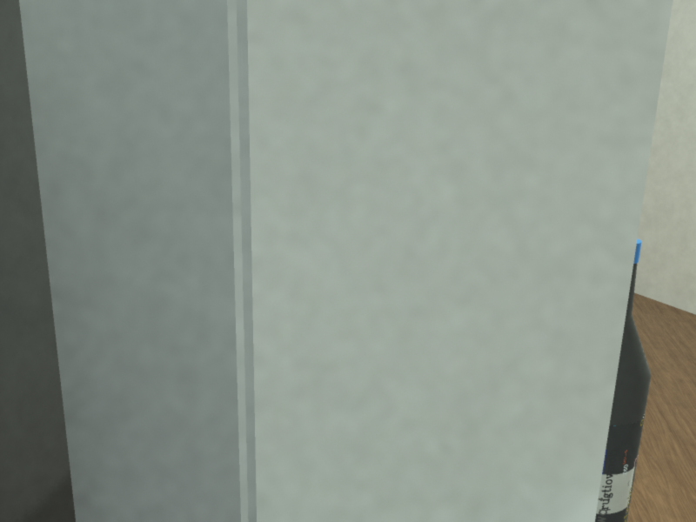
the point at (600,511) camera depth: 57.6 centimetres
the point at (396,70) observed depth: 26.7 centimetres
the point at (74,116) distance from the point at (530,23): 25.5 centimetres
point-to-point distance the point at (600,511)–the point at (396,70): 47.3 centimetres
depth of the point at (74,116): 38.0 centimetres
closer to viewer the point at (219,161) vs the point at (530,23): The point at (219,161)
